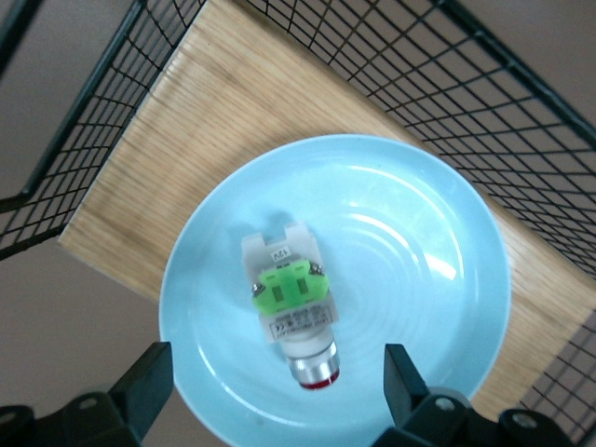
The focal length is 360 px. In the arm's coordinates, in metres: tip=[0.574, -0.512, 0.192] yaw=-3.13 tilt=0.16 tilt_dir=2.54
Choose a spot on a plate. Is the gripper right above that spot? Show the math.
Plate: at (408, 237)
Where the gripper would land: (276, 351)
Offset right in the picture ≈ 0.075 m
Offset up in the picture ≈ 0.048 m
Picture right, in the arm's axes = (cos(yaw), sin(yaw)) = (cos(-3.13), sin(-3.13)) = (-1.000, -0.012)
Picture up, in the arm's axes = (-sin(yaw), cos(yaw)) = (0.012, -1.000)
Move = offset right * picture right + offset up * picture up = 0.075 * (-1.000, -0.012) + 0.048 * (0.012, -1.000) = (-0.074, -0.049) m
Goal = tip + move = (0.574, -0.512) + (-0.074, -0.049) = (0.500, -0.561) m
Length of the move = sqrt((-0.074)^2 + (-0.049)^2) = 0.089 m
Lined up (within 0.02 m)? 0.089 >= 0.02, so no
